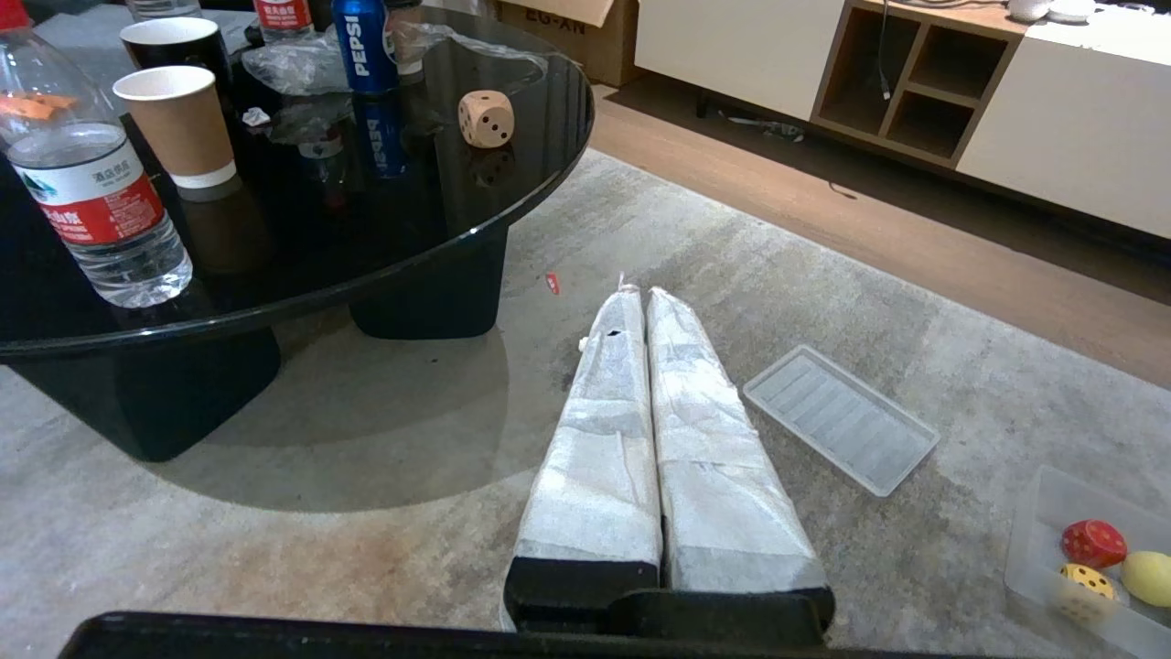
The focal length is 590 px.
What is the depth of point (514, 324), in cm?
109.0
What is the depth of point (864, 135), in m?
1.487
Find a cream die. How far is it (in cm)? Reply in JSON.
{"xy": [487, 117], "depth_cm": 63.1}
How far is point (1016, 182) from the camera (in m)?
1.333
